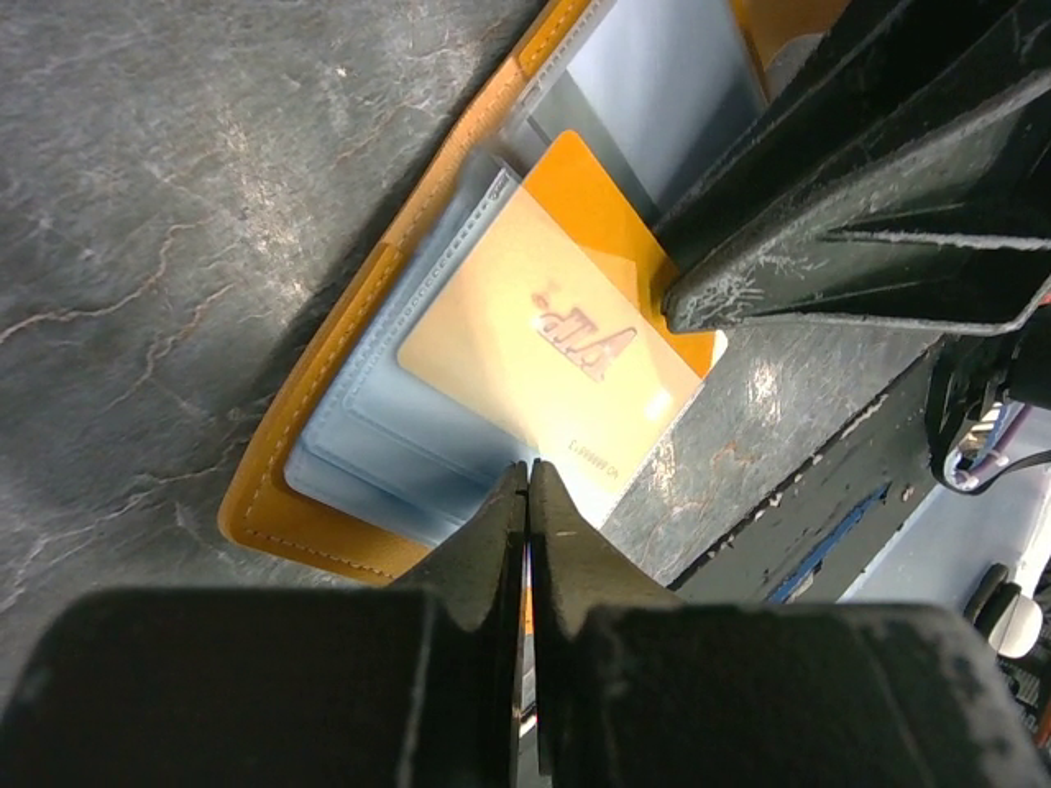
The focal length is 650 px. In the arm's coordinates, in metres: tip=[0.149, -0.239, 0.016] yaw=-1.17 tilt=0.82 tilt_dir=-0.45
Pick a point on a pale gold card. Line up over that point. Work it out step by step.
Pale gold card: pixel (531, 337)
Going straight down, the gripper lands at: (497, 463)
Error right in the image ≈ 0.000 m
Error up in the image ≈ 0.035 m
Image right, in the arm's axes = (cos(yaw), sin(yaw)) = (cos(-1.17), sin(-1.17)) = (0.390, -0.921)
Image up, in the arm's axes = (-sin(yaw), cos(yaw)) = (0.921, 0.390)
Move = error right × image right + error up × image up = 0.000 × (0.390, -0.921) + 0.035 × (0.921, 0.390) = (0.032, 0.014) m
New position = tip + move = (0.149, -0.239) + (0.032, 0.014) = (0.181, -0.225) m
Length of the move = √(0.032² + 0.014²) = 0.035 m
Already lined up (within 0.02 m)? 0.035 ≥ 0.02, so no
